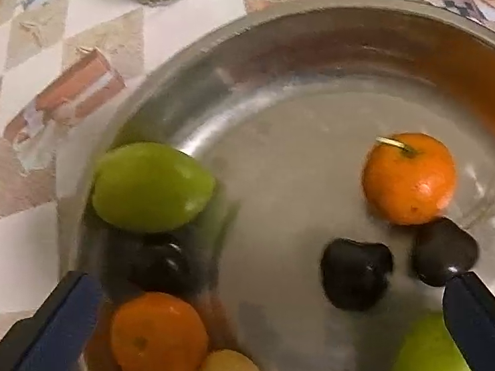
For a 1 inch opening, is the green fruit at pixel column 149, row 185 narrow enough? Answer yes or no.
No
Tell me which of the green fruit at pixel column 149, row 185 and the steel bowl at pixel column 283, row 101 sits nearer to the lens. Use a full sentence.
Measured from the camera, the closer of the green fruit at pixel column 149, row 185 and the steel bowl at pixel column 283, row 101 is the green fruit.
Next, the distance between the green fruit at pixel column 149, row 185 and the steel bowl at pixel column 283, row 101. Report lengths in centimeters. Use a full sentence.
The actual distance between the green fruit at pixel column 149, row 185 and the steel bowl at pixel column 283, row 101 is close to 7.6 centimeters.
